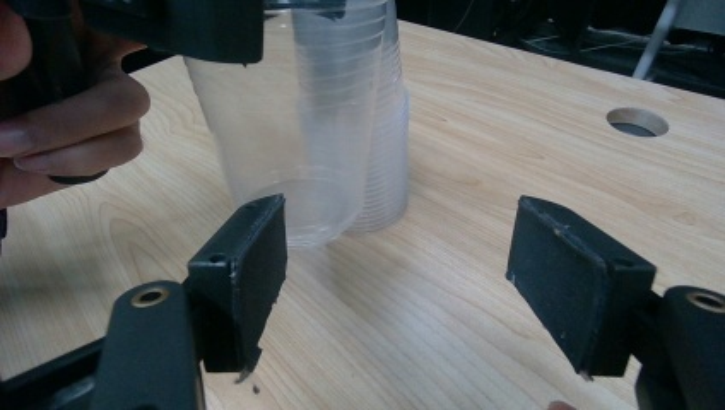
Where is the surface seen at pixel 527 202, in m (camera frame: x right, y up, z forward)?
(0.042, 0.001, 0.095)

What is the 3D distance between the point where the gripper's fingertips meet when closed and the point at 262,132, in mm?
47

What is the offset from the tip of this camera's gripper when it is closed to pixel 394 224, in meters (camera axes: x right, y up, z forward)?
(0.015, -0.009, 0.165)

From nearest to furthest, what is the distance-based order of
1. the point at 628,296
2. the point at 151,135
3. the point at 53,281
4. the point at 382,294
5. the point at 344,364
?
the point at 628,296
the point at 344,364
the point at 382,294
the point at 53,281
the point at 151,135

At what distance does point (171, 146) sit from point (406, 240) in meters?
0.262

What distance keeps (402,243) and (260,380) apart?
0.125m

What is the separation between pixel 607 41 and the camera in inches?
66.87

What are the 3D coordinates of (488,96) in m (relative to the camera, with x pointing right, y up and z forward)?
(0.135, 0.115, 0.396)

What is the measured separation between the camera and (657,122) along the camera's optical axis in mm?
350

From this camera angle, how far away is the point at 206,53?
3.06 inches

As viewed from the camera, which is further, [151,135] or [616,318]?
[151,135]

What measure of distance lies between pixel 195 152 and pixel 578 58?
180.8 centimetres

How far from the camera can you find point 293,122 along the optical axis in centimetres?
10.8

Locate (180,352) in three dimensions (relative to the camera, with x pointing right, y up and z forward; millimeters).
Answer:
(-25, -20, 51)

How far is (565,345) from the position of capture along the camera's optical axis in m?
0.079

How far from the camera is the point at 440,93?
0.408m

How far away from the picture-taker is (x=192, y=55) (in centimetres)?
7.9

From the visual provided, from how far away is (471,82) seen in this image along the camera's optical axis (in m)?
0.419

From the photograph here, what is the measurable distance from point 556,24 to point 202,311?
2.185 meters

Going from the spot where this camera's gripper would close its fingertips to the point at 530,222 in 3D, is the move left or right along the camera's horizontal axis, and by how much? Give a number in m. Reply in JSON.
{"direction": "right", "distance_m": 0.033}

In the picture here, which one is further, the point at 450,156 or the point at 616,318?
the point at 450,156

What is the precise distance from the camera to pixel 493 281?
0.237m

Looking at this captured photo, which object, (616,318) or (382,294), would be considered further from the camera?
(382,294)

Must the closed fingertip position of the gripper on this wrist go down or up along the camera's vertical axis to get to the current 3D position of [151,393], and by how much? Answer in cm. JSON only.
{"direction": "down", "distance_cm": 1.6}

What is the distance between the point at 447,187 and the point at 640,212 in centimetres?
13.9

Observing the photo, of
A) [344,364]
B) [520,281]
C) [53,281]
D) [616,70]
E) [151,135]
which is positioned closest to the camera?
[520,281]

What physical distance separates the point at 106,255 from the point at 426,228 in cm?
23.9
